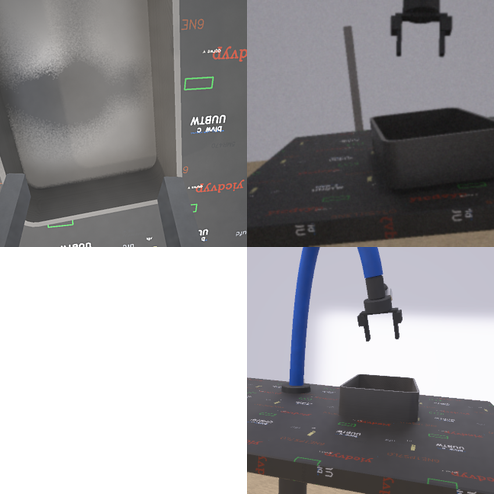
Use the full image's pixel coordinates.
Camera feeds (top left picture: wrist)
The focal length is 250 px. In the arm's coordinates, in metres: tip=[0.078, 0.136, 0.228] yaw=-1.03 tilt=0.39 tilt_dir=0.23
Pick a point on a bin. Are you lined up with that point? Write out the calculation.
Bin: pixel (76, 98)
Where the gripper would land: (76, 105)
Gap right in the picture ≈ 0.001 m
Gap up in the picture ≈ 0.009 m
Picture right, in the arm's axes = (cos(yaw), sin(yaw)) = (cos(-1.03), sin(-1.03)) = (0.515, -0.857)
Picture up, in the arm's axes = (-sin(yaw), cos(yaw)) = (0.857, 0.515)
Move = gap right × picture right + gap up × picture up = 0.001 × (0.515, -0.857) + 0.009 × (0.857, 0.515) = (0.008, 0.004) m
New position = tip + move = (0.078, 0.136) + (0.008, 0.004) = (0.086, 0.140) m
Distance to move = √(0.008² + 0.004²) = 0.009 m
Lined up (within 0.02 m)? 0.009 < 0.02, so yes
